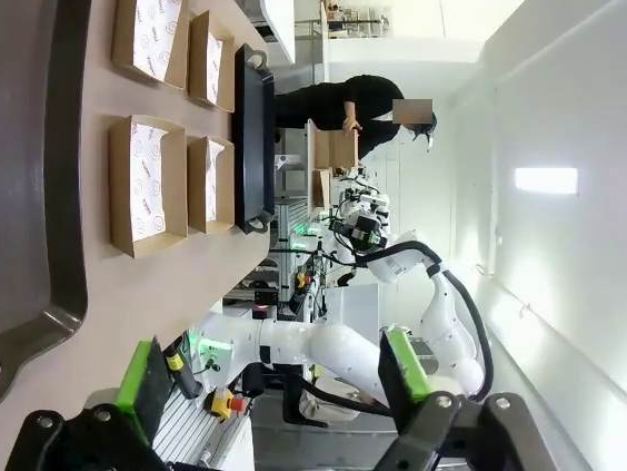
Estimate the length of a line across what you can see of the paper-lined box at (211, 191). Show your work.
Physical size ≈ 15.7 cm
Edge pixels: (211, 137), (211, 233)
Apparent size = 233 − 137 = 96 px
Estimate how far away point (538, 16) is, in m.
2.668
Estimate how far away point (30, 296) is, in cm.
27.4
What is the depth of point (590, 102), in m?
2.098
